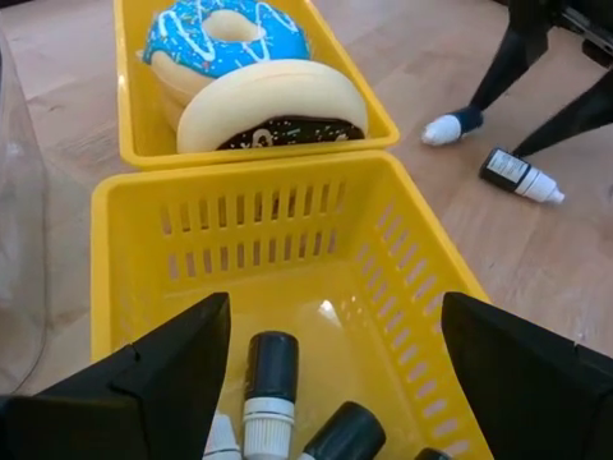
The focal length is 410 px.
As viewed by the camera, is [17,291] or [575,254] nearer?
[17,291]

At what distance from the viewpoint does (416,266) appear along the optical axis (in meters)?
0.153

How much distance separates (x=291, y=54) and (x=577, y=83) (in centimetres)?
29.6

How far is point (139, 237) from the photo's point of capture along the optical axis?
0.489ft

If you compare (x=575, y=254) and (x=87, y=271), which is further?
(x=575, y=254)

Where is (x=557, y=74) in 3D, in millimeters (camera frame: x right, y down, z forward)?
(222, -137, 370)

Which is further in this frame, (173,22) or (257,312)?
(173,22)

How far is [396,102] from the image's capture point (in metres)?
0.301

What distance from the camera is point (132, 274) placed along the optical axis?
141 millimetres

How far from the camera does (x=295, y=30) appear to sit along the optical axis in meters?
0.214

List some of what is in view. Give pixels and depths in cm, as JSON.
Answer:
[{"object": "blue-iced donut", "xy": [220, 36], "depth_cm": 20.4}]

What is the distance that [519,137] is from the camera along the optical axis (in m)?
0.296

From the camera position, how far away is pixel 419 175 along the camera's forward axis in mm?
251

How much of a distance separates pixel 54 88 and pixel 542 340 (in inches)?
11.33

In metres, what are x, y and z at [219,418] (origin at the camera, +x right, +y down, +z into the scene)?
(-0.028, 0.061, 0.132)

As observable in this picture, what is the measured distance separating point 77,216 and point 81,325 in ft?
0.193

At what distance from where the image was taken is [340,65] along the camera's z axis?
0.212 m
